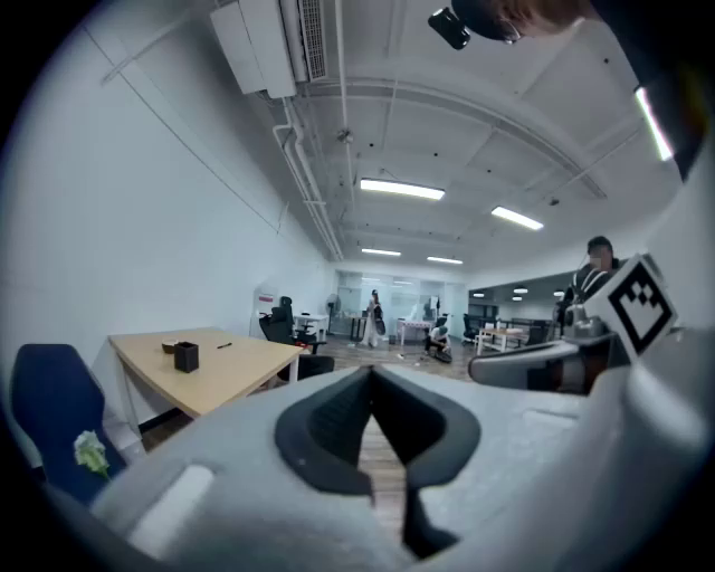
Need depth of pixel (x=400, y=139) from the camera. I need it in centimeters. 208 cm
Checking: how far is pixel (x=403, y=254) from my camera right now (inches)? 213 in
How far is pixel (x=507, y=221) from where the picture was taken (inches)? 138 in
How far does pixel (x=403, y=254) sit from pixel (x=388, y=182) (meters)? 3.53 m
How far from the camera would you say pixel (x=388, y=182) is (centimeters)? 204 cm
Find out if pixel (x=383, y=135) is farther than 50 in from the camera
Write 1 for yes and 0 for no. 1
